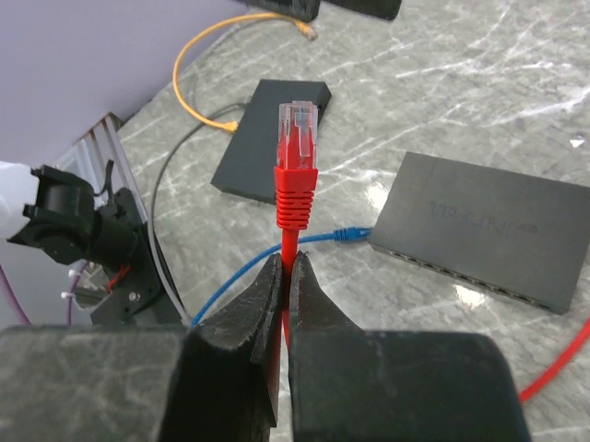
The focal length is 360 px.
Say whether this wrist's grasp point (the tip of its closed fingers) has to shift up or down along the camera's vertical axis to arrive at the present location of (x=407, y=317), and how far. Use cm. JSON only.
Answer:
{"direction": "down", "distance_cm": 6.9}

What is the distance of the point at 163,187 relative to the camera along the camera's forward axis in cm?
52.1

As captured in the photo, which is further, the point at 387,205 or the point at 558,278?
the point at 387,205

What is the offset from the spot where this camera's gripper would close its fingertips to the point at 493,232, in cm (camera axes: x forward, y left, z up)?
(14.6, -16.2, 0.7)

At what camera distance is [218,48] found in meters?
0.596

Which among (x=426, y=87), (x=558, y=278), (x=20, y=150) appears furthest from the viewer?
(x=20, y=150)

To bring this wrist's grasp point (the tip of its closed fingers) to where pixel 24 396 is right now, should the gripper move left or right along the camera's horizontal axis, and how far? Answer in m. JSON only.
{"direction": "left", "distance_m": 0.018}

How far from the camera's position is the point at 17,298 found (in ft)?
1.830

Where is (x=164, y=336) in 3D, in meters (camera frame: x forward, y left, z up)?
(0.033, 0.013, -0.011)

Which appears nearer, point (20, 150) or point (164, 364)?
point (164, 364)

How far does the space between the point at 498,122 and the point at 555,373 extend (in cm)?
22.8

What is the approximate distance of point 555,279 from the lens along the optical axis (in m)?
0.265

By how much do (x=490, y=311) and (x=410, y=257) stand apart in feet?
0.252

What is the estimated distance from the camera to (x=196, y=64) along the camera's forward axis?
0.602 metres

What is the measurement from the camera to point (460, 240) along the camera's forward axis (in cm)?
30.3

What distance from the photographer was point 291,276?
0.405ft

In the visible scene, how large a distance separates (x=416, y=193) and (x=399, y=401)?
0.323 meters

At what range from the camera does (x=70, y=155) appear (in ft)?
2.141

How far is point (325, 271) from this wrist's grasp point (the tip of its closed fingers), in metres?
0.225

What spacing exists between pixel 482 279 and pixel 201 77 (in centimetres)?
50.8

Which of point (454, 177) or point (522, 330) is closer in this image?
point (522, 330)

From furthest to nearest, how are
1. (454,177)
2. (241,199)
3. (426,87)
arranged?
(241,199), (426,87), (454,177)

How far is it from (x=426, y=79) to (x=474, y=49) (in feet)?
0.194

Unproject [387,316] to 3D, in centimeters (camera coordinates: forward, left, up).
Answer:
(32.8, -7.8, -8.8)

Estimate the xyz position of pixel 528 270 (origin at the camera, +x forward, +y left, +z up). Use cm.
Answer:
(27.4, -17.3, -3.9)

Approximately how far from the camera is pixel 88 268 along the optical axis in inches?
20.45

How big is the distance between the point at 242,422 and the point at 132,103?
714 millimetres
